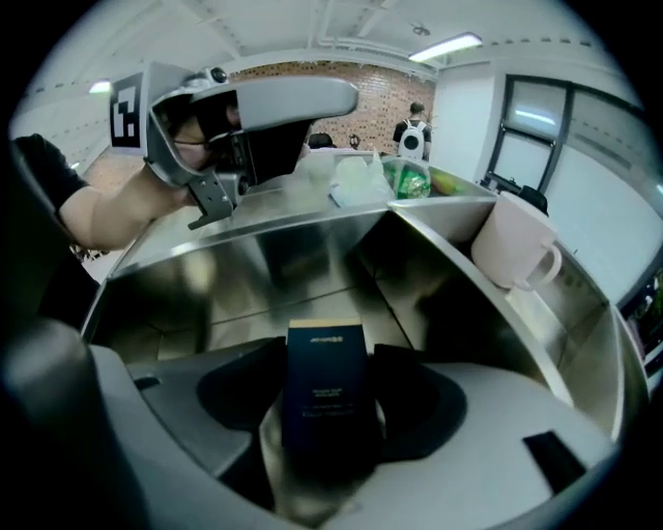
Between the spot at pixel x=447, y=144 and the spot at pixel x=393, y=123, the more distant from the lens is the spot at pixel x=393, y=123.
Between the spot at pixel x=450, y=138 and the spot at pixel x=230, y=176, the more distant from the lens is the spot at pixel x=450, y=138.
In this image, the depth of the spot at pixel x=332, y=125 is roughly 2.32 meters.
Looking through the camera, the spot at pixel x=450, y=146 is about 1.93 meters away.
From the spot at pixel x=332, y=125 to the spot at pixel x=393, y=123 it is 1.19 meters.
